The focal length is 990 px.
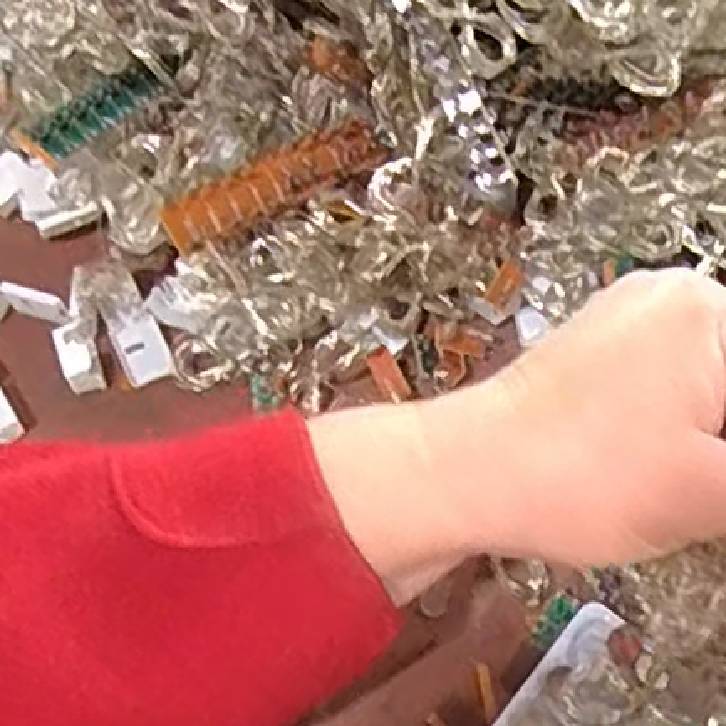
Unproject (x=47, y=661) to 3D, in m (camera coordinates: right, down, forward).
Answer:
(-0.079, 0.075, 0.255)

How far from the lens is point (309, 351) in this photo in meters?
0.404

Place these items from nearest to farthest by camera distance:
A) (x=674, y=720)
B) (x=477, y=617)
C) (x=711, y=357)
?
1. (x=711, y=357)
2. (x=674, y=720)
3. (x=477, y=617)

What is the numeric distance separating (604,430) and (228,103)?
264mm

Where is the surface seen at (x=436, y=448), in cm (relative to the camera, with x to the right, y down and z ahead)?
(1.8, 2.1, 24.5)

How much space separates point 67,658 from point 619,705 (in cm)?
16.3

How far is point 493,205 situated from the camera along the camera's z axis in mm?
447

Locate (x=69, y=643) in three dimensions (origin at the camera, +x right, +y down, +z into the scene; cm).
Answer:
(-7.3, 7.0, 25.5)

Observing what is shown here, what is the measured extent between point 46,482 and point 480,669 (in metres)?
0.163

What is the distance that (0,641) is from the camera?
0.255m

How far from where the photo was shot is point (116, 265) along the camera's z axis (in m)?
0.424

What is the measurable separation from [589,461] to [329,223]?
0.638 ft

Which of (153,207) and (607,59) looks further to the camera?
(153,207)

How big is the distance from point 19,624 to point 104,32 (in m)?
0.257

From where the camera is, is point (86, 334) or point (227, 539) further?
point (86, 334)

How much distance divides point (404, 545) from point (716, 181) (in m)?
0.208

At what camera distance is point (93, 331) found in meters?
0.423

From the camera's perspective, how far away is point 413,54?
0.398 meters

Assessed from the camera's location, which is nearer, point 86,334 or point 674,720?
point 674,720

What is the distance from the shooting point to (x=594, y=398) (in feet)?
0.785

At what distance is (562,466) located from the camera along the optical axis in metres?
0.236

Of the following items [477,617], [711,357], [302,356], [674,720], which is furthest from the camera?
[302,356]

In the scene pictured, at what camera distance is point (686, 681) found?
30.4 cm
